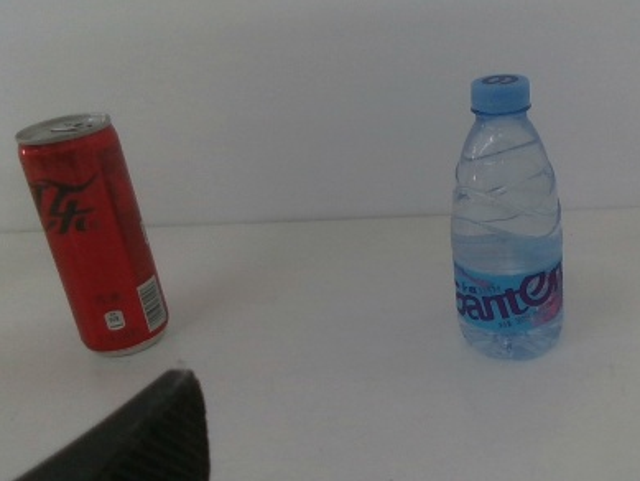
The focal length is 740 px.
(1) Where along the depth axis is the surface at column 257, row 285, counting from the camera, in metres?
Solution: 0.571 metres
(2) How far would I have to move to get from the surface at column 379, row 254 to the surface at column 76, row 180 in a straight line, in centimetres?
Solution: 24.0 centimetres
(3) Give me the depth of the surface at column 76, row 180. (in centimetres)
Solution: 44.4 centimetres
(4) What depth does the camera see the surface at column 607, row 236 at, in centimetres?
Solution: 56.2 centimetres
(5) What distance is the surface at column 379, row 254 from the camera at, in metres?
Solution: 0.590 metres
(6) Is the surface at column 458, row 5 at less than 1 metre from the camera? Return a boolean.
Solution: true
